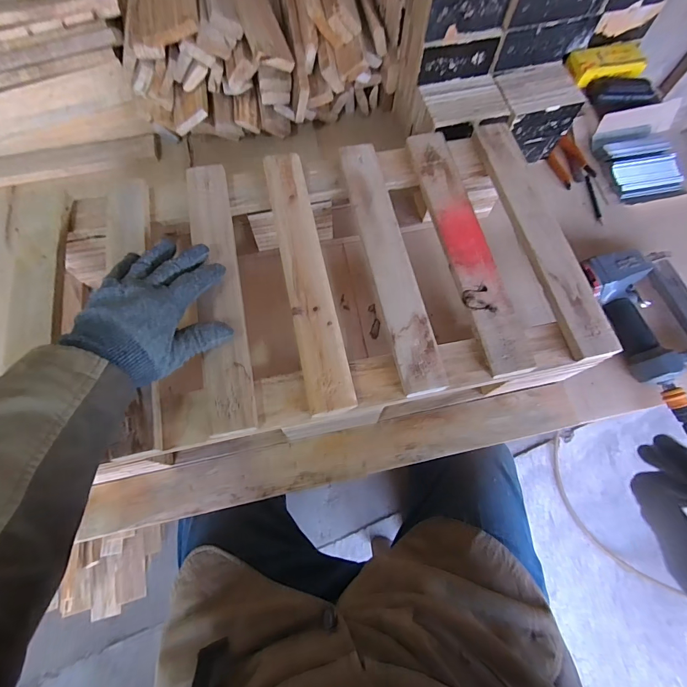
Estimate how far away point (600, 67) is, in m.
0.657
